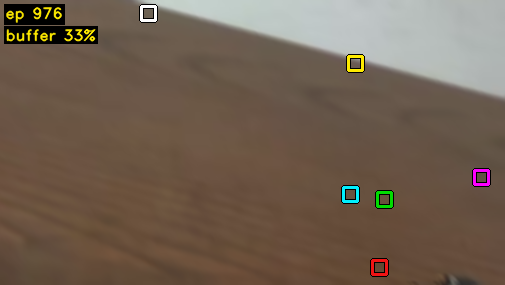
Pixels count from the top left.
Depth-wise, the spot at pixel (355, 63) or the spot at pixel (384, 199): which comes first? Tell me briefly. The spot at pixel (384, 199) is nearer.
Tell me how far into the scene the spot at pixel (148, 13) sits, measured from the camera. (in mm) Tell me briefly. I'd say 578 millimetres.
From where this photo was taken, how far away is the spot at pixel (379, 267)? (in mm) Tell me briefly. Depth: 393 millimetres.
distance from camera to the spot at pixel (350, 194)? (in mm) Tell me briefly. 448 millimetres or so.
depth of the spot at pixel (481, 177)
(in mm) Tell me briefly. The spot at pixel (481, 177) sits about 535 millimetres away.
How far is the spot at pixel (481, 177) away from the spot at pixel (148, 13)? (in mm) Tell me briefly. The distance is about 334 millimetres.
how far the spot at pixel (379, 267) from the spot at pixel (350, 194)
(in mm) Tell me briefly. My estimate is 69 millimetres.
